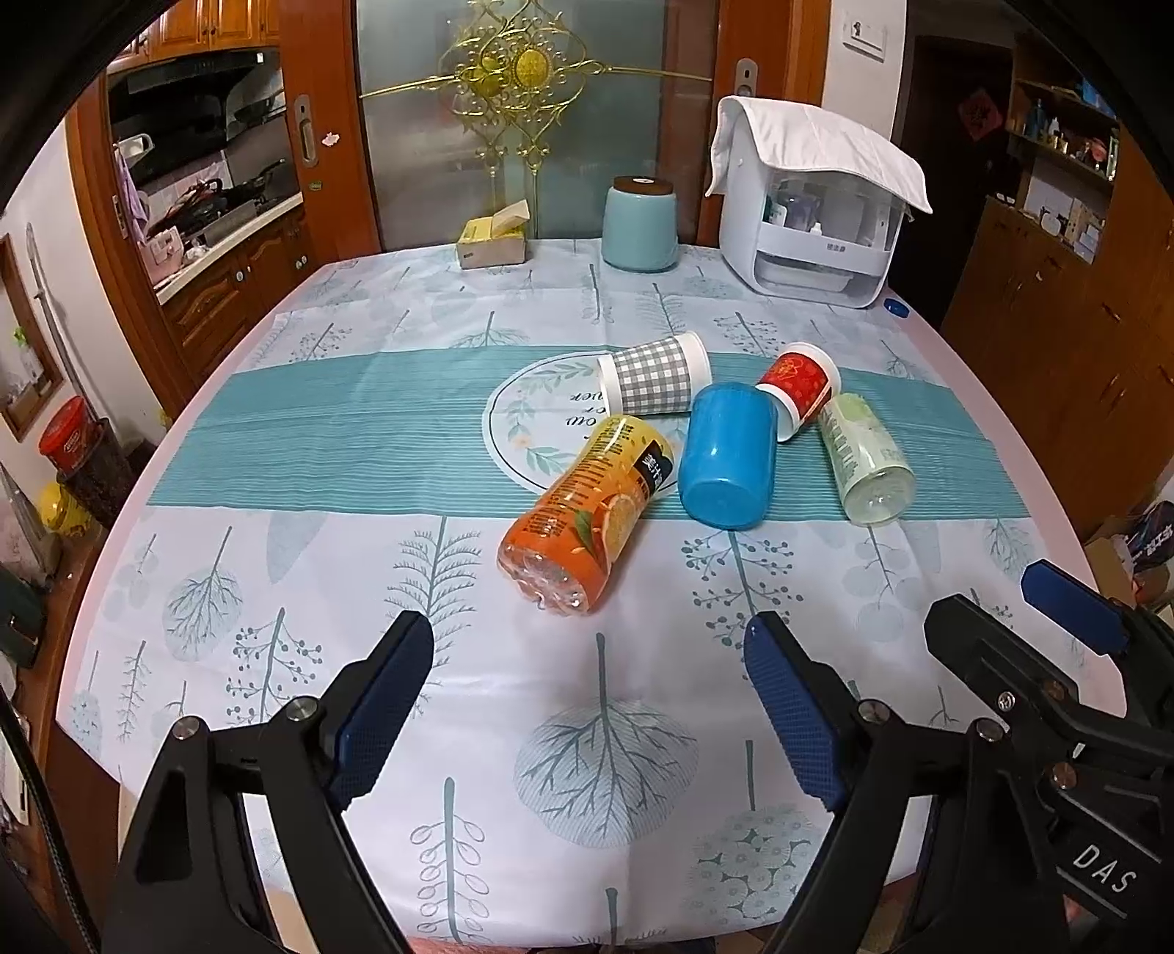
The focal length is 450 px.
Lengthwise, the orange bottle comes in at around 13.3 cm.
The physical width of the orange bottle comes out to 5.4 cm.
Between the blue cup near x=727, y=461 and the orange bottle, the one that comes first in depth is the orange bottle.
